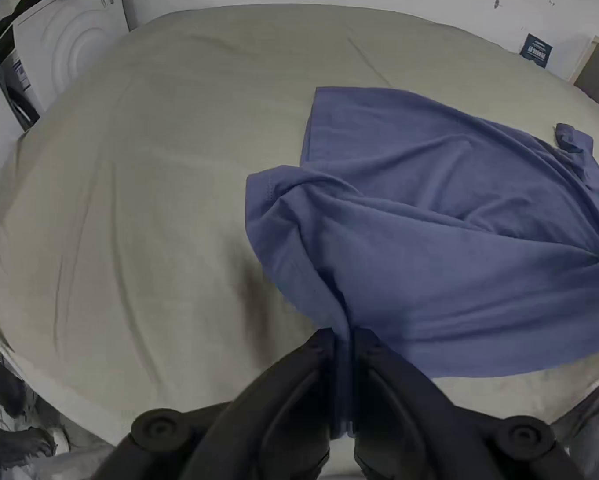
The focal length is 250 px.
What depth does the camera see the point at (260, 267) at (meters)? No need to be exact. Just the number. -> 0.19
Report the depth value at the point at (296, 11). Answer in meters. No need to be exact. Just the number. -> 0.55
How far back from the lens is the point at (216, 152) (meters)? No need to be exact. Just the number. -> 0.24
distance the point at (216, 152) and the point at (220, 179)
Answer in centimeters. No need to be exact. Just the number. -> 4
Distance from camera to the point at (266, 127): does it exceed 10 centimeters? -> Yes
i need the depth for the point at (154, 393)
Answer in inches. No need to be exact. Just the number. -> 6
